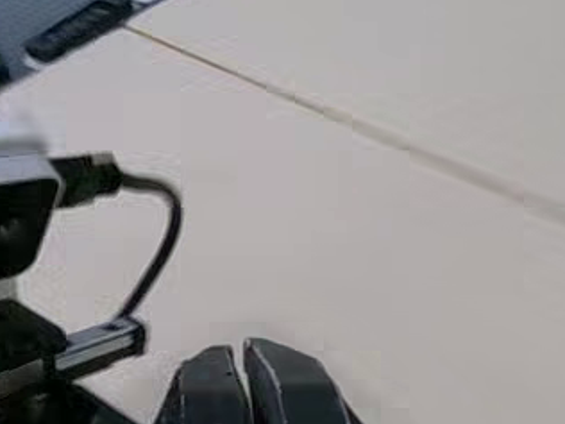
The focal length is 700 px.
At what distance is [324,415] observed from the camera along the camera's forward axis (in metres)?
0.074

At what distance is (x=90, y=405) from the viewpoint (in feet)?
0.616

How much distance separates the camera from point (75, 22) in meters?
1.180

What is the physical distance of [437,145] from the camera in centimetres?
38.4

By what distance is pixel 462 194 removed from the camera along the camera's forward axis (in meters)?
0.347

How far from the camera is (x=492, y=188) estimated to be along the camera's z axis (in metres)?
0.346

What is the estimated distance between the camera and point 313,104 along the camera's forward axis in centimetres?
45.4

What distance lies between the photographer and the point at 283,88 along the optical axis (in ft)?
1.580
